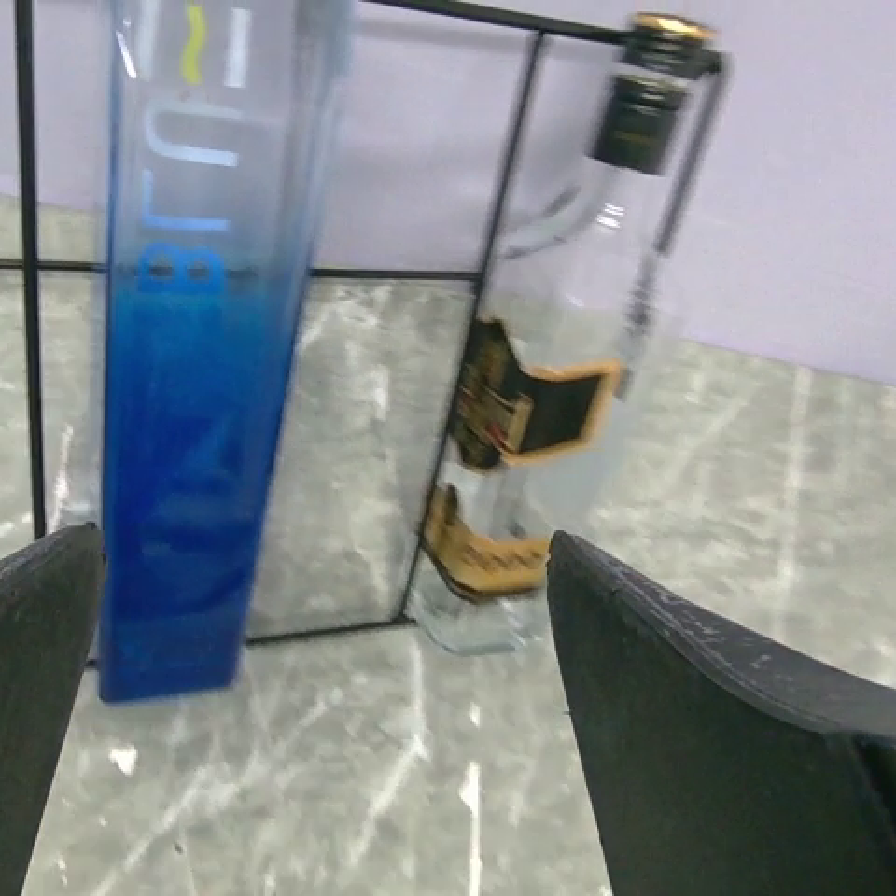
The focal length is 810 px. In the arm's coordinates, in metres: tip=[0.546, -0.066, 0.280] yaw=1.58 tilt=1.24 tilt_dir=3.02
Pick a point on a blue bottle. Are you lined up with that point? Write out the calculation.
Blue bottle: pixel (228, 66)
Where the gripper would land if it went straight down: (165, 641)
Gap right in the image ~ -0.018 m (measured parallel to the ground, though from here the point appears right of the landing spot)
Gap up in the image ~ 0.146 m
Image right, in the arm's axes = (cos(yaw), sin(yaw)) = (cos(1.58), sin(1.58)) = (-0.009, 1.000)
Image up, in the arm's axes = (-sin(yaw), cos(yaw)) = (-1.000, -0.009)
Move = gap right * image right + gap up * image up = -0.018 * (-0.009, 1.000) + 0.146 * (-1.000, -0.009) = (-0.146, -0.019) m
New position = tip + move = (0.546, -0.066) + (-0.146, -0.019) = (0.400, -0.085) m
Distance to move = sqrt((-0.146)**2 + (-0.019)**2) = 0.147 m
Lined up (within 0.02 m)? 0.147 >= 0.02, so no
